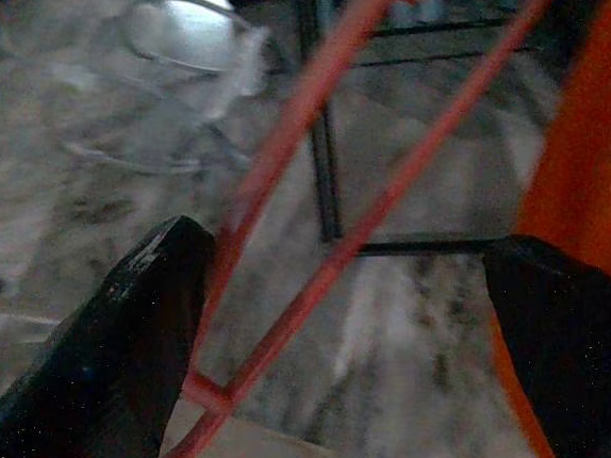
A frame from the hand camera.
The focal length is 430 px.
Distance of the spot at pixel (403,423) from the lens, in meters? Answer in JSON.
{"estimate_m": 0.696}
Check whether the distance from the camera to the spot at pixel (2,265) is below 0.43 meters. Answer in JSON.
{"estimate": false}
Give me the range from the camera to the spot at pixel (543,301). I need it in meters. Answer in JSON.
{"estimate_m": 0.078}
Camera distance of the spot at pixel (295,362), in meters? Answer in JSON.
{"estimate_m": 0.776}
